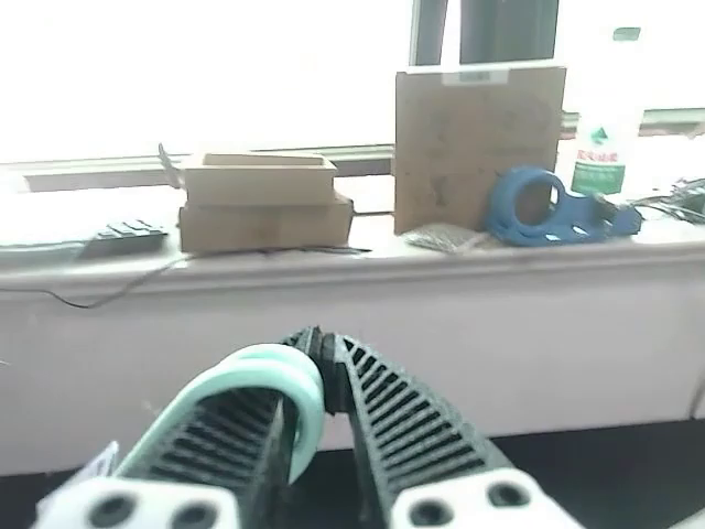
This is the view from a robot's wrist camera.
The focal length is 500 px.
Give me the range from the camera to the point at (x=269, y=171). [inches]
20.0 inches.
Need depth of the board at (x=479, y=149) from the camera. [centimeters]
56.3 centimeters.
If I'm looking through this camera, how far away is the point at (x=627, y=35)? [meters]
0.578 meters.
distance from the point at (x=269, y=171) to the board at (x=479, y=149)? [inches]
9.3 inches.
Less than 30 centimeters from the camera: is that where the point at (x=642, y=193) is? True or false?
False.
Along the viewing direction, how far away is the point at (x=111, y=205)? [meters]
0.685 meters.
